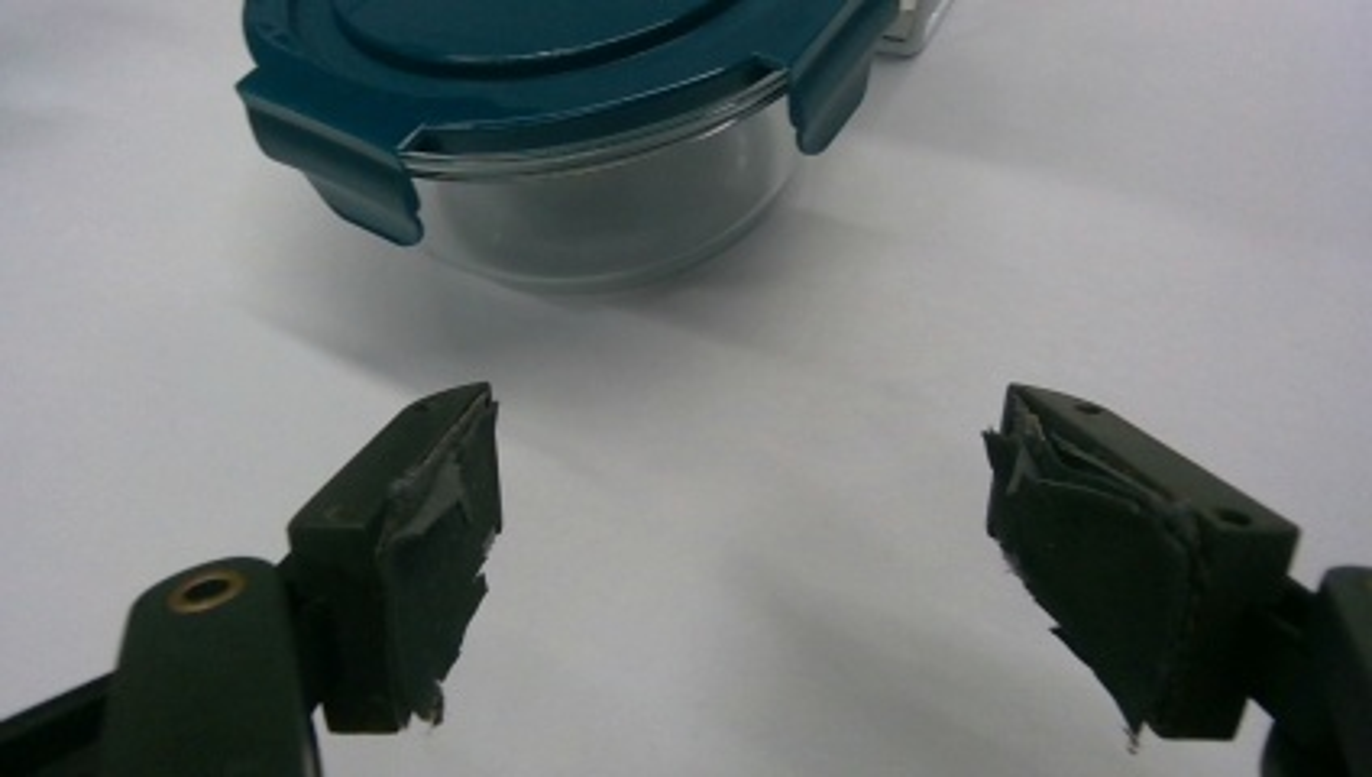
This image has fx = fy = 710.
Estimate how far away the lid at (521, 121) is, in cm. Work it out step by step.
Physical span ≈ 13.0 cm
Opposite edges: (250, 121), (842, 121)
Span in pixels = 842 − 250 = 592 px
Distance from the camera = focal length × physical span / span in pixels = 710 × 13.0 / 592 = 15.6 cm
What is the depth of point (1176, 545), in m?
0.07
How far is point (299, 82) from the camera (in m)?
0.15
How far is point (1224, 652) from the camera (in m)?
0.07
